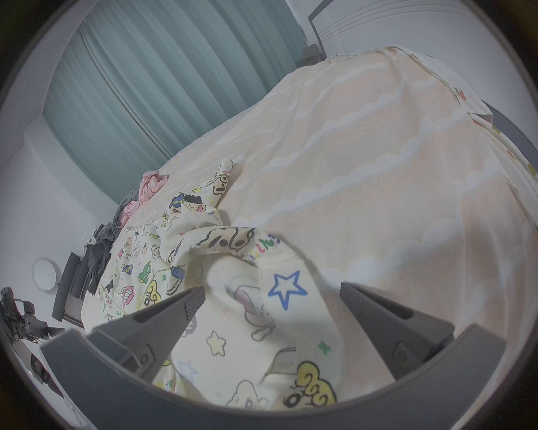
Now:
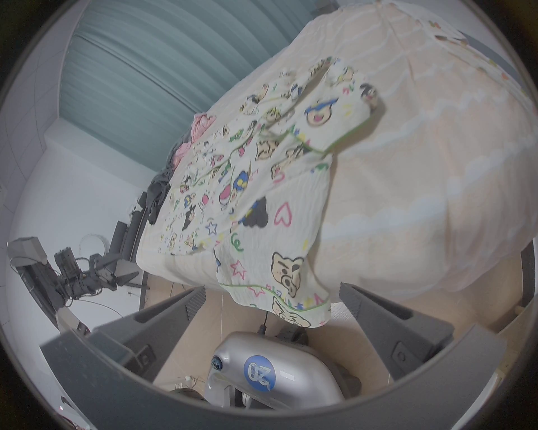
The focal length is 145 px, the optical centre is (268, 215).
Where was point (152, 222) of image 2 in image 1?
[92, 292]
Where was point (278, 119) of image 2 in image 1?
hidden
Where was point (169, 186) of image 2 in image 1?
[109, 256]
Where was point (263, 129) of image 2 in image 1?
hidden
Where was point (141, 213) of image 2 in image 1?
[96, 248]
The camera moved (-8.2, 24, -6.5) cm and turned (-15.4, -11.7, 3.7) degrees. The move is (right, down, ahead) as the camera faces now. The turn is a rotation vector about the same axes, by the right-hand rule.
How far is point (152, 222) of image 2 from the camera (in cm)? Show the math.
Same point in image 1: (92, 292)
Lens distortion: too large to triangulate
Estimated depth ~ 63.9 cm
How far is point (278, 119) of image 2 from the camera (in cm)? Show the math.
Same point in image 1: hidden, so can't triangulate
Estimated depth ~ 22.1 cm
